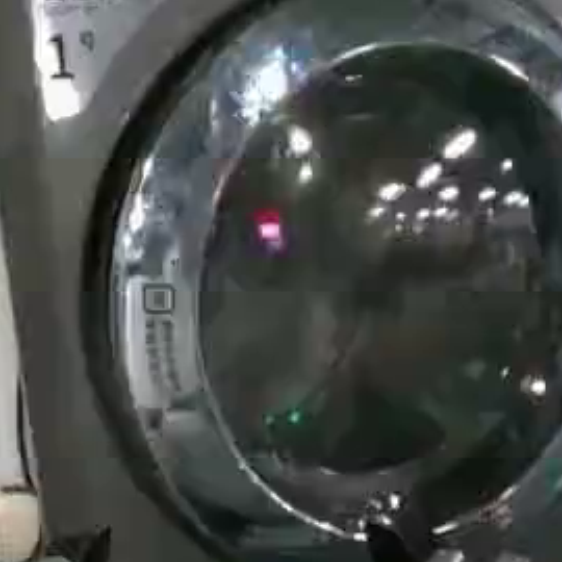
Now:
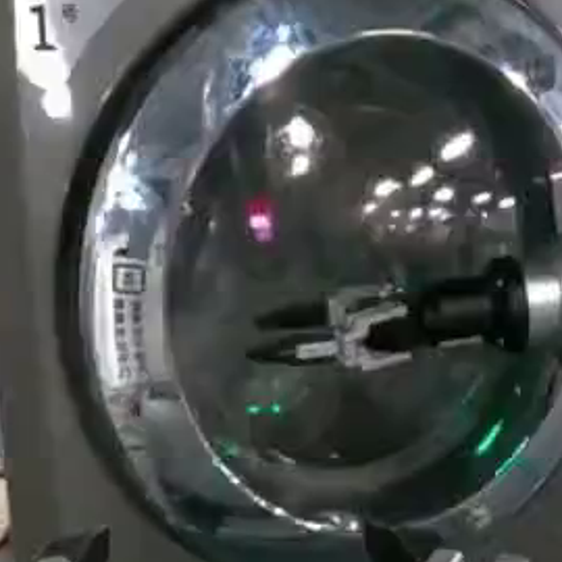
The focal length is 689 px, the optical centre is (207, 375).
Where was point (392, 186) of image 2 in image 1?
[397, 189]
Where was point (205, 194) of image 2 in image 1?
[223, 210]
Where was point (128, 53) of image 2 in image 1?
[143, 76]
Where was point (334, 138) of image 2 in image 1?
[344, 146]
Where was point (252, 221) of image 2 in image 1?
[263, 232]
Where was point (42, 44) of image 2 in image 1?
[61, 72]
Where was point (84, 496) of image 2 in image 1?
[118, 511]
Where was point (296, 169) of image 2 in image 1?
[302, 179]
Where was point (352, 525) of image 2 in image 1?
hidden
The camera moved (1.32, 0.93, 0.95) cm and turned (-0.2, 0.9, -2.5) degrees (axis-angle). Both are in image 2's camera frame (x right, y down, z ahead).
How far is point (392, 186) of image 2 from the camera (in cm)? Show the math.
Match in image 1: (397, 189)
Lens distortion: small
With the camera's turn undone = (397, 189) rotated by (0.2, -0.9, 2.5) degrees = (394, 195)
Parallax in y = 195 - 186 = 9 px, too small to triangulate
Depth by eye ~ 62.7 cm
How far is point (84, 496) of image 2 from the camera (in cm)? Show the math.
Match in image 1: (118, 511)
Lens distortion: small
With the camera's turn undone = (118, 511) rotated by (0.2, -0.9, 2.5) degrees = (101, 505)
Parallax in x = 101 - 84 = 17 px
Pixels from centre = 101 - 207 = -106 px
Depth = (focal length * move right - pixels from centre * move ahead) / parallax = (689 * 1.32 - (-106) * 0.95) / 17 = (909.48 - (-100.7)) / 17 = 1010.18 / 17 = 59.4 cm
